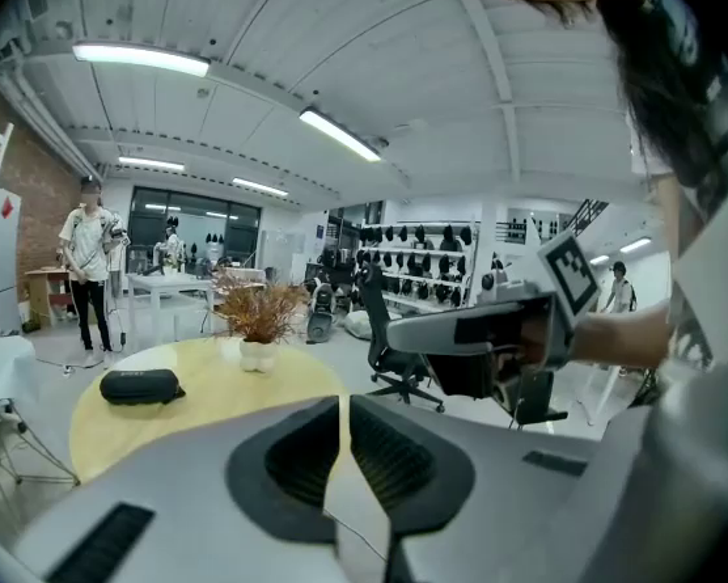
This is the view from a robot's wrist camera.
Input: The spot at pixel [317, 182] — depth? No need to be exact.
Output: 4.1 m
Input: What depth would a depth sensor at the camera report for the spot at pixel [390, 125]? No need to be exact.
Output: 2.0 m
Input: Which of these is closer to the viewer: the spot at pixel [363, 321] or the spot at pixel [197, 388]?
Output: the spot at pixel [197, 388]
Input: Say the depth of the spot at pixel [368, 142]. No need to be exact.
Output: 2.4 m
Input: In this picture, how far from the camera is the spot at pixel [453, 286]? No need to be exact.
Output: 2.6 m
